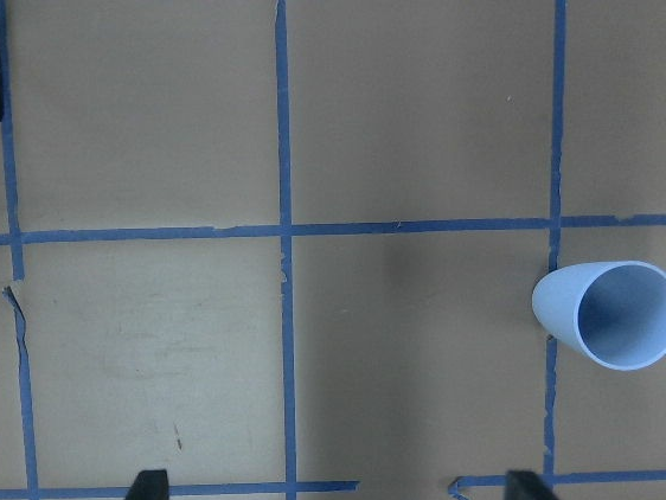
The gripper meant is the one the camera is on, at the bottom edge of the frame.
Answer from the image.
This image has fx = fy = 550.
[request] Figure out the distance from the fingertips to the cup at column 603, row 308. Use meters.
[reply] 0.415
